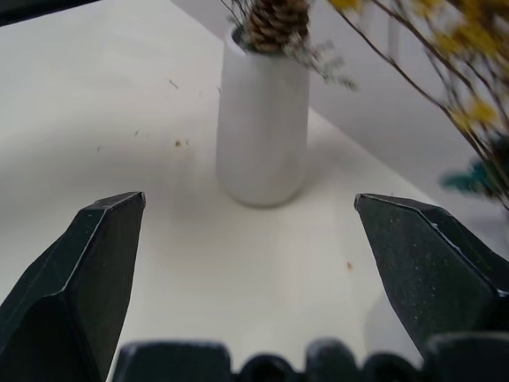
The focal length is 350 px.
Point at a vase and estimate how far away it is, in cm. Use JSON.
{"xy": [264, 87], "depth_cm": 23.3}
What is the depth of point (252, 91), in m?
0.236
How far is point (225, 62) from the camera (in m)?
0.242
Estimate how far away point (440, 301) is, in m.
0.069
